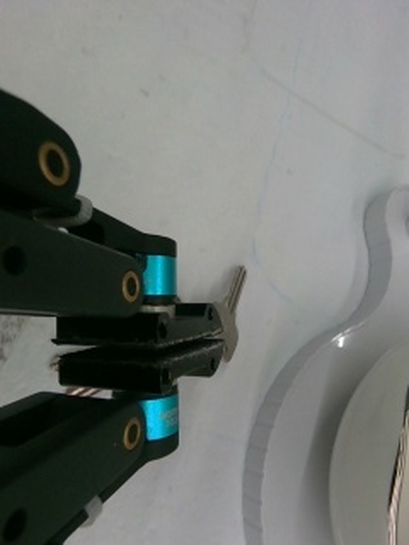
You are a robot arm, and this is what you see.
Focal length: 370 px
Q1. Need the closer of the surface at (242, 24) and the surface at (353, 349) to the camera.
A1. surface at (353, 349)

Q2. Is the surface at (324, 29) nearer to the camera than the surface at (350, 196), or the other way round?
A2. surface at (350, 196)

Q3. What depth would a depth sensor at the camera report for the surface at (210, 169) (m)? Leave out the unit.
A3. 0.196

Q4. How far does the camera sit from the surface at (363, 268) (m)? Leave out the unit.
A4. 0.217

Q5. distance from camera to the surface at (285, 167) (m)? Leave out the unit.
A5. 0.215

